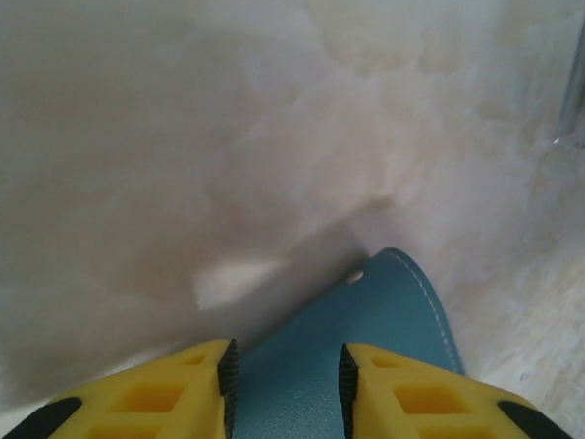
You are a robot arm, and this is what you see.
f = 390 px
Operator: Can you tell how far the surface at (330,323) is from the camera in cm? Tell me briefly.
Robot: I'd estimate 11.4 centimetres.
Operator: what is distance of the teal card holder at (396,314) to the camera
Report lengths in cm. Tell me briefly.
Robot: Approximately 12.5 centimetres.
Operator: Range to the surface at (379,61) in cm? Tell me briefly.
Robot: That's 10.7 centimetres.
Operator: depth from camera for the surface at (100,144)
Report lengths in cm. Tell me briefly.
Robot: It's roughly 7.5 centimetres from the lens.
